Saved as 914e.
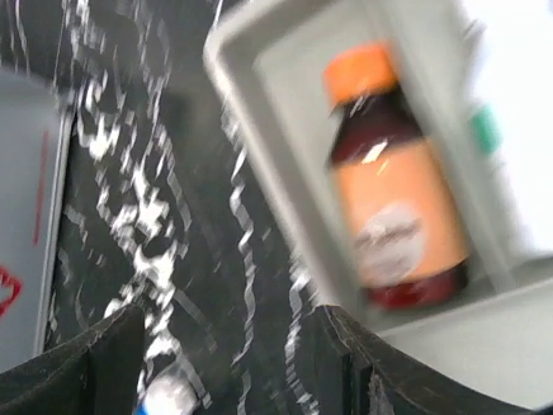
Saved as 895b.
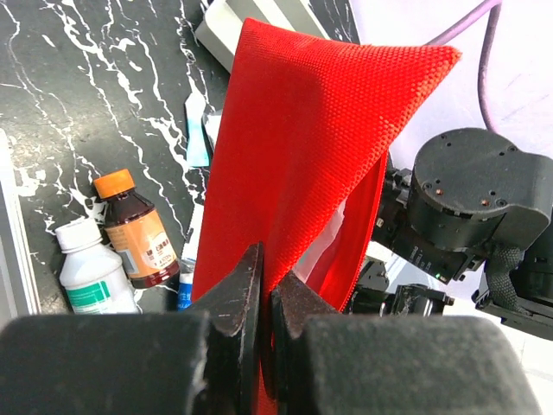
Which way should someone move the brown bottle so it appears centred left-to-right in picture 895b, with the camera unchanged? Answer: Right.
